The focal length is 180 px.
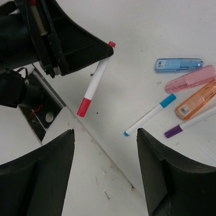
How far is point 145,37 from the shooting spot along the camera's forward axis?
1.260ft

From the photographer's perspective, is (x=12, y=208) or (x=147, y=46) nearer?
(x=12, y=208)

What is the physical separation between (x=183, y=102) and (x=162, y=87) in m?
0.05

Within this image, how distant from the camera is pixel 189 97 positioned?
11.95 inches

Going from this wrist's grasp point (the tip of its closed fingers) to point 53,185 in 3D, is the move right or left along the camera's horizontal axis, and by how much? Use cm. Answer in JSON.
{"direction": "left", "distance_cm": 2.7}

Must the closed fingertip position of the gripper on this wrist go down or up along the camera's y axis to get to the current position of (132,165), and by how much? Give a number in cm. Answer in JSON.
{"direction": "down", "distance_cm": 9.1}

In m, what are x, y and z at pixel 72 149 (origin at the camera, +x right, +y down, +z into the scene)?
(-0.028, 0.032, 0.139)

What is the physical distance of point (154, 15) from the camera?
0.38m

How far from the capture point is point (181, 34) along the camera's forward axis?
1.126 ft

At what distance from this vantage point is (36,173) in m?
0.07

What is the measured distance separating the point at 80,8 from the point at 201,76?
0.40 metres

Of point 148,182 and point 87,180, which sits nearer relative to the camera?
point 148,182

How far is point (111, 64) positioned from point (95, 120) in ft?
0.45

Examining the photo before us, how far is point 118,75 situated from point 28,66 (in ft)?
1.14

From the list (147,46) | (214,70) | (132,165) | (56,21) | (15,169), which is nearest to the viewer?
(15,169)

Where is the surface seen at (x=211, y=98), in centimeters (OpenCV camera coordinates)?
(17.0, -1.6, 28.6)

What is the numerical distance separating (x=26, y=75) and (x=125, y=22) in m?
0.34

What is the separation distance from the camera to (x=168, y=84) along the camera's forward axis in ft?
1.08

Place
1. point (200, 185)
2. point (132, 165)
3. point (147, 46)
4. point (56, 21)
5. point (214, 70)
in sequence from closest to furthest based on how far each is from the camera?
point (200, 185)
point (56, 21)
point (214, 70)
point (132, 165)
point (147, 46)

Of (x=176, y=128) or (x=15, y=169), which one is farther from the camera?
(x=176, y=128)

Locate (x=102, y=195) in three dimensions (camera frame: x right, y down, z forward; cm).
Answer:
(-1.0, 17.8, 35.9)

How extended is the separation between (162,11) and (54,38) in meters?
0.28

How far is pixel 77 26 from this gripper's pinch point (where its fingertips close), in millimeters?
142

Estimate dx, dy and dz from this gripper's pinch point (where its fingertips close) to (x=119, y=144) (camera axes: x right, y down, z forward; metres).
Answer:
(0.026, 0.054, 0.217)

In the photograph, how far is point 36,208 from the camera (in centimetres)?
7.5

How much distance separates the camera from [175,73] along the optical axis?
1.092 feet

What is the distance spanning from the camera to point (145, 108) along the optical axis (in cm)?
35.2
